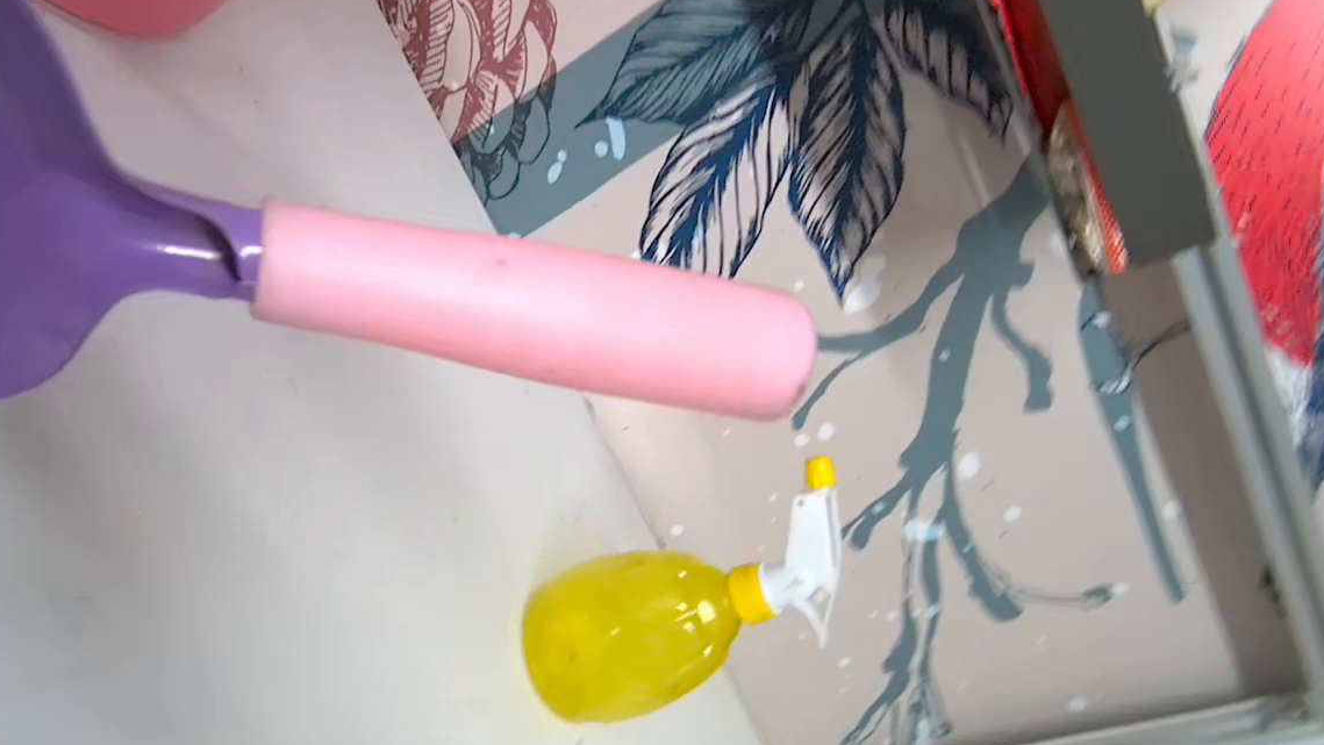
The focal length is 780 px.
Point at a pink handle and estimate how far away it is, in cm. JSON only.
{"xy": [601, 323], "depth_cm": 12.7}
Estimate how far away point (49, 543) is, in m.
0.261
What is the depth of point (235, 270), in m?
0.110
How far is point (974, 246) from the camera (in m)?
0.574
